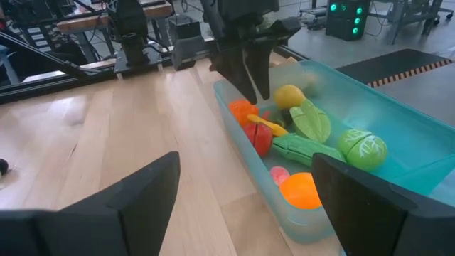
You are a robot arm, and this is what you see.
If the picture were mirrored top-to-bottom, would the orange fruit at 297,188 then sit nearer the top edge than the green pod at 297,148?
yes
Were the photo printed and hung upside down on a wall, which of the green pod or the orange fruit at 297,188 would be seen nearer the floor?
the green pod
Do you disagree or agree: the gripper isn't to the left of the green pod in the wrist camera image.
disagree
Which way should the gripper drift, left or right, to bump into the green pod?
right
